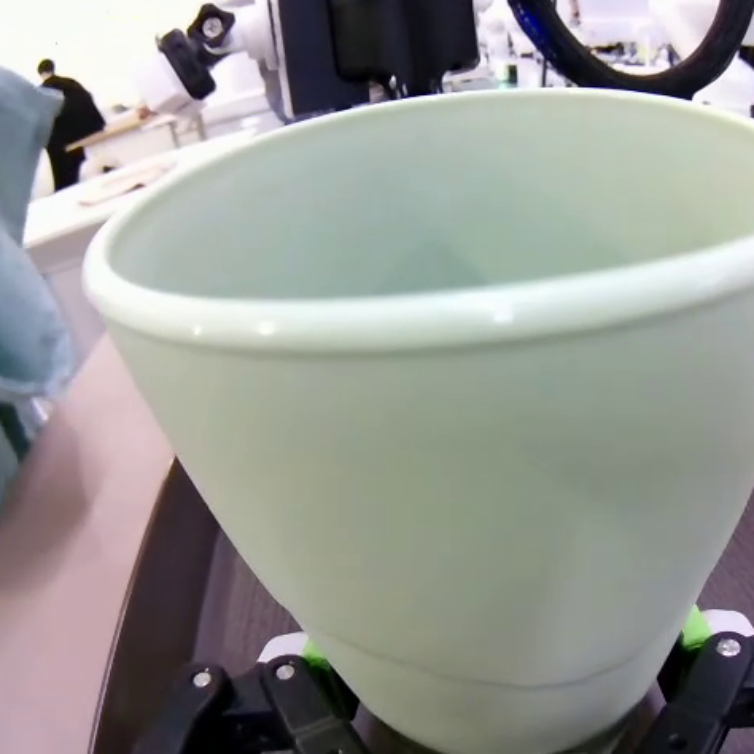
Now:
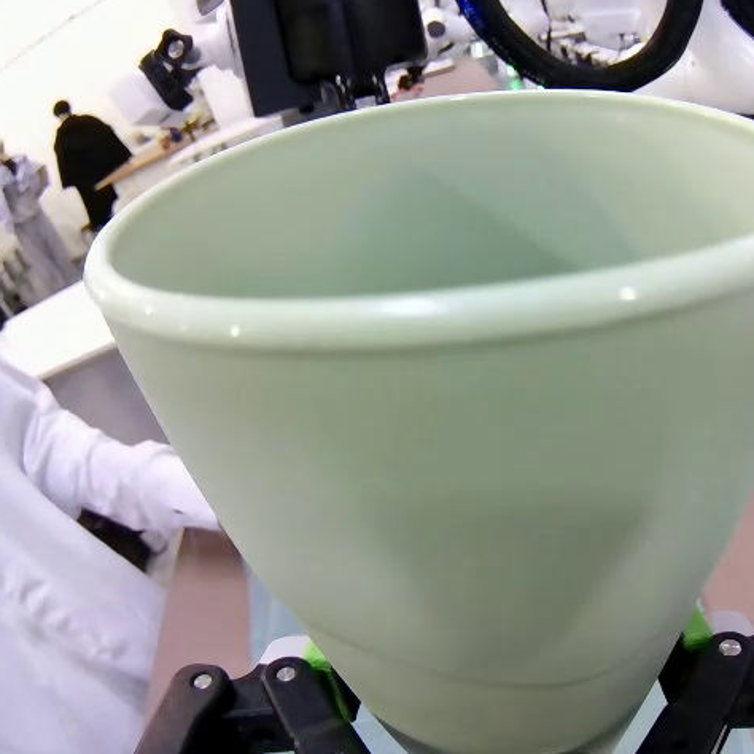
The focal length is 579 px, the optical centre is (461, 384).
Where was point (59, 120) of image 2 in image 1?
[41, 78]
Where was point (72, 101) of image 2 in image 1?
[57, 62]
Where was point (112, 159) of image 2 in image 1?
[87, 126]
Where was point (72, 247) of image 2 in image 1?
hidden
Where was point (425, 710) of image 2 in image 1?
on the gripper
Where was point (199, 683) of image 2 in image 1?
on the gripper
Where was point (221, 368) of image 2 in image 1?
on the gripper
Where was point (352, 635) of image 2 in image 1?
on the gripper
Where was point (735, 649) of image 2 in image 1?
on the gripper
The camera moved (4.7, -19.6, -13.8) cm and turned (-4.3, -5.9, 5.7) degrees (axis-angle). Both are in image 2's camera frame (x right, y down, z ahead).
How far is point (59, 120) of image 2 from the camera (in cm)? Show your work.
Same point in image 1: (41, 78)
Lens distortion: too large to triangulate
Estimated depth ≈ 349.9 cm
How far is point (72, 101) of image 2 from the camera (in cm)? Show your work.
Same point in image 1: (57, 62)
Lens distortion: too large to triangulate
Estimated depth ≈ 343.1 cm
